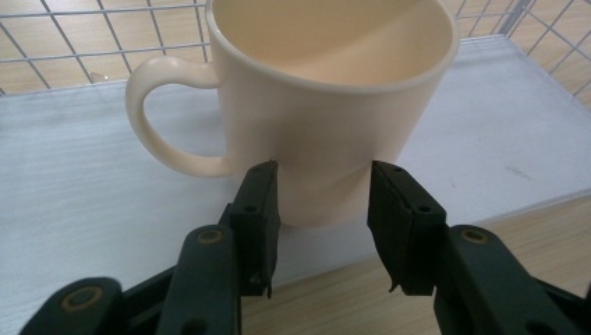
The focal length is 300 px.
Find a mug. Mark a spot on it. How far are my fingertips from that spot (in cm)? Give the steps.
Where the fingertips would meet: at (321, 187), depth ~ 11.4 cm
Mug: at (308, 115), depth ~ 9.5 cm
Forward = object depth - fingertip depth = 9.5 - 11.4 = -1.9 cm
Right of the fingertips ~ -0.5 cm
Down from the fingertips ~ -2.4 cm
Total distance = sqrt(forward**2 + right**2 + down**2) = sqrt((-1.9)**2 + (-0.5)**2 + (-2.4)**2) = 3.1 cm
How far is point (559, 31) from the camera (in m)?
0.317
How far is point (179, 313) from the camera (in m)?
0.049
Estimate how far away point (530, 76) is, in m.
0.245
